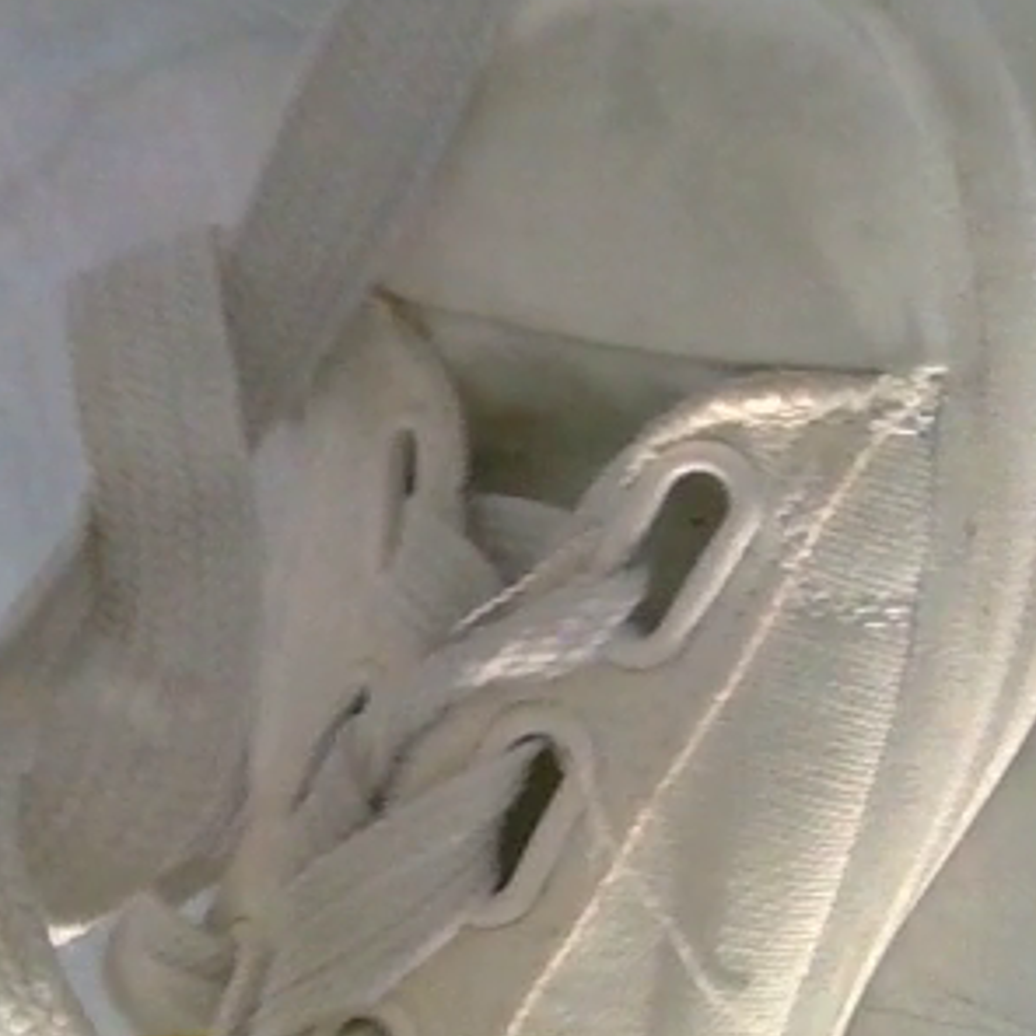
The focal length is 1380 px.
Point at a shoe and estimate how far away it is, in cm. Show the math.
Location: (561, 607)
Edges: (75, 345), (964, 827)
Size in the image = √((964 - 75)² + (827 - 345)²) = 1011 px
Actual size ≈ 10.7 cm
Depth = focal length × actual size / size in the image = 1380 × 10.7 / 1011 = 14.6 cm
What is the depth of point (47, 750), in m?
0.13
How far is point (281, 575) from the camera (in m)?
0.17
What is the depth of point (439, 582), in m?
0.15
